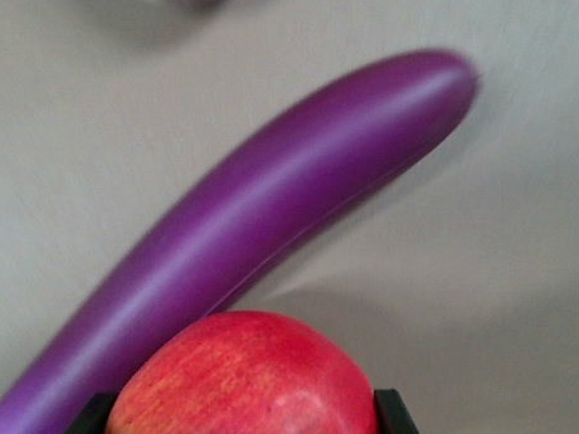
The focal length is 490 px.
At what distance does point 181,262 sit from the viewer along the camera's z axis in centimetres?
15.4

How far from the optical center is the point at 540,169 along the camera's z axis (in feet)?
0.628

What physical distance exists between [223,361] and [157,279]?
0.042m

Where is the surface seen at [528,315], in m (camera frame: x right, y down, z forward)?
(0.093, 0.038, 0.191)

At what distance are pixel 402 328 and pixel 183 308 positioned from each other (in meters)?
0.087

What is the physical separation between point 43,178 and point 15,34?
0.058 meters

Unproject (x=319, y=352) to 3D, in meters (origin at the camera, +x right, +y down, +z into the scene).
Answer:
(0.008, 0.037, 0.130)

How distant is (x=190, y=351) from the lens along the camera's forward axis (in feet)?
0.417

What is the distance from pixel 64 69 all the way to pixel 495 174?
0.175 metres

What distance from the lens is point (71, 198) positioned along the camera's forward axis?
0.629 feet

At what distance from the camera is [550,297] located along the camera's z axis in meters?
0.191

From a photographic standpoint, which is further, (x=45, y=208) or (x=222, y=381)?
(x=45, y=208)

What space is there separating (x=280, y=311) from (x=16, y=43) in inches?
5.88

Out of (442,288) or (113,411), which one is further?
(442,288)

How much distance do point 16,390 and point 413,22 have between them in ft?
0.645

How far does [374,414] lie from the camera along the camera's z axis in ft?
0.431

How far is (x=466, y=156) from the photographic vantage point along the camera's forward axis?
19.2cm

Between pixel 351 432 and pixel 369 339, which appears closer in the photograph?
pixel 351 432

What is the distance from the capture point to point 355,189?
0.537 ft

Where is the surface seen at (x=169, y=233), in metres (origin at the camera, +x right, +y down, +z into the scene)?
(-0.039, 0.005, 0.156)

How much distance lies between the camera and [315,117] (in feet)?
0.513
